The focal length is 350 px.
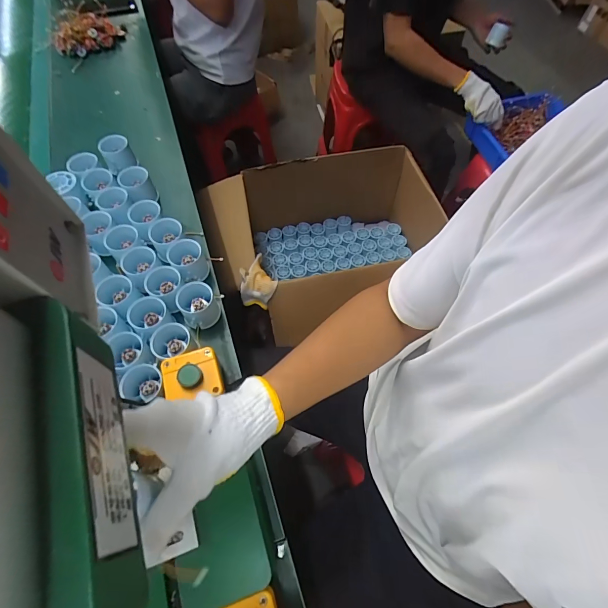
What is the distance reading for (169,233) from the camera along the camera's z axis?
572mm

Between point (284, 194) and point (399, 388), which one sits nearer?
point (399, 388)

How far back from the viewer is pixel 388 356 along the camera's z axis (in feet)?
1.41

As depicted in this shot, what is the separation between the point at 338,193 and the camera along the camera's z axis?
132.4cm

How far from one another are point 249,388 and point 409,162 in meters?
1.17

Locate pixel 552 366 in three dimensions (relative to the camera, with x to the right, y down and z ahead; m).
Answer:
(0.159, 0.040, 0.224)

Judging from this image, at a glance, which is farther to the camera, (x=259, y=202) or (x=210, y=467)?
(x=259, y=202)

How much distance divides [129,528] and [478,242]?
28.8 cm

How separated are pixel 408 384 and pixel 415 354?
9.5 cm

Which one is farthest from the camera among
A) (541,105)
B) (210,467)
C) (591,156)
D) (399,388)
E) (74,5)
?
(541,105)

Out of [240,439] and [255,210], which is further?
[255,210]

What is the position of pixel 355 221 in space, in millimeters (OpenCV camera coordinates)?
(217, -350, 1479)

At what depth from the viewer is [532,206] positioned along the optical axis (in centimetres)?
23.5

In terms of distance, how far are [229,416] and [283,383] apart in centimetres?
6.5

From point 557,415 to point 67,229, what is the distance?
12.84 inches

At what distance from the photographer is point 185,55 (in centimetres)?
120.7

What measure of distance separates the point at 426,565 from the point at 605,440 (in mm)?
402

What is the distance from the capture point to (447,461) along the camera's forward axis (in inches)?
13.78

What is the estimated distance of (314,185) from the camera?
1.27m

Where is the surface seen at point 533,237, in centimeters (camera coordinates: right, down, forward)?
(15.4, -4.5, 23.4)

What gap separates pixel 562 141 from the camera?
0.736 feet

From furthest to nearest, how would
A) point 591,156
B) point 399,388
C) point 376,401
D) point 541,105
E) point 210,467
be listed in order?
point 541,105 → point 376,401 → point 399,388 → point 210,467 → point 591,156

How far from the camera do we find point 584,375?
8.14 inches
